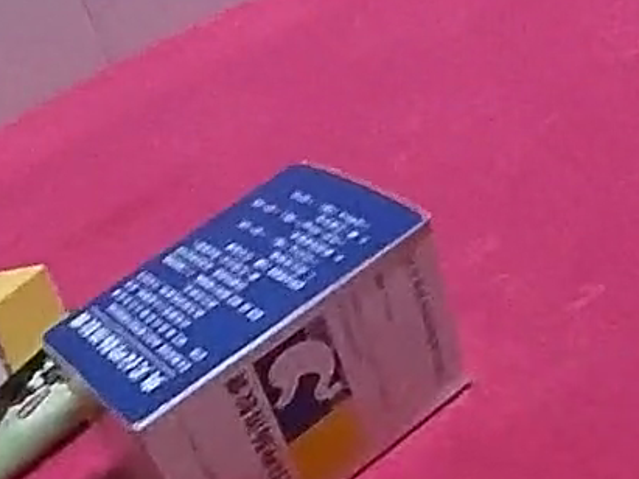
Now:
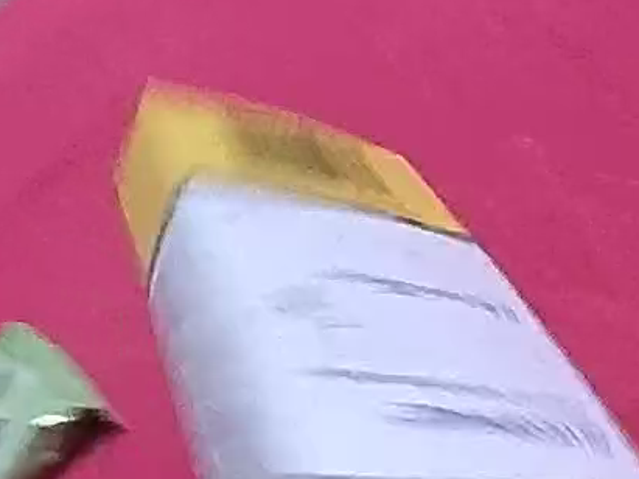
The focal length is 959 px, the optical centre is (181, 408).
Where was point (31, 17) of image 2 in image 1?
[114, 92]
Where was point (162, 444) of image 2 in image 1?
hidden
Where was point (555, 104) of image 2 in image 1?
[491, 222]
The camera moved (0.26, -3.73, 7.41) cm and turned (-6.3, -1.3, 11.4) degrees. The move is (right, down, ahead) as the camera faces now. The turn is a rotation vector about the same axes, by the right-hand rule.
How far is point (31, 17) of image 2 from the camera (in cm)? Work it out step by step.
Match in image 1: (114, 92)
Lens distortion: too large to triangulate
Depth ≈ 35.8 cm
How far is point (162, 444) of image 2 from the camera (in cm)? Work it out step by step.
Match in image 1: hidden, so can't triangulate
Depth ≈ 19.1 cm
